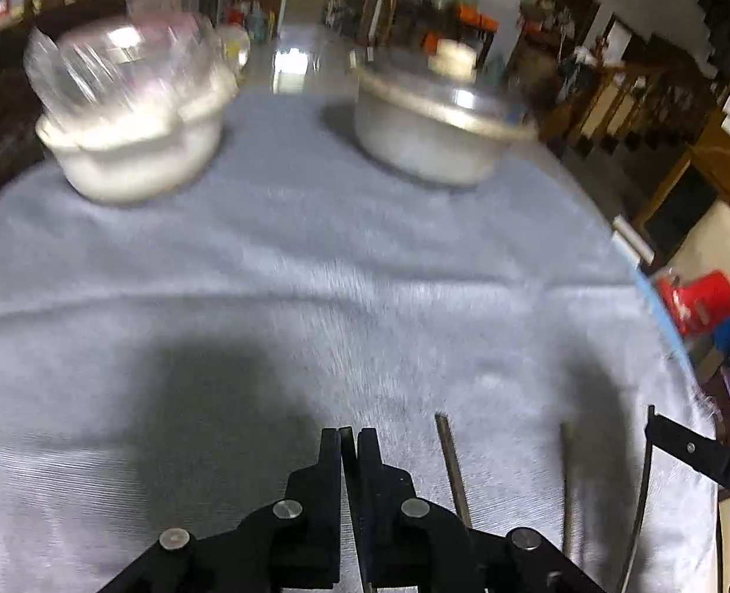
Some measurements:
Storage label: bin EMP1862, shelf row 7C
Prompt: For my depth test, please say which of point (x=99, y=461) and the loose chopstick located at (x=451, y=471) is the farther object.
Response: The loose chopstick located at (x=451, y=471)

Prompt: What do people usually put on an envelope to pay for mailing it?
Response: A postage stamp

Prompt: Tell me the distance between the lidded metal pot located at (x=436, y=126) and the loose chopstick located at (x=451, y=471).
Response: 29.1 cm

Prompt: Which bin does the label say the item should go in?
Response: The label says it should go in bin EMP1862.

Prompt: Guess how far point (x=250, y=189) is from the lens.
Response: 29.8 cm

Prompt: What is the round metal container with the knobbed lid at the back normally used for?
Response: Cooking

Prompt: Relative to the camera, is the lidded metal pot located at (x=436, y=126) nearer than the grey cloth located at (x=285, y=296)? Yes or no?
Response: No

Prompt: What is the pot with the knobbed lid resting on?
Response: The pot is resting on a surface covered with a grey cloth.

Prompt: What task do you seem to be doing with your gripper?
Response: I seem to be picking up thin, dark sticks one at a time.

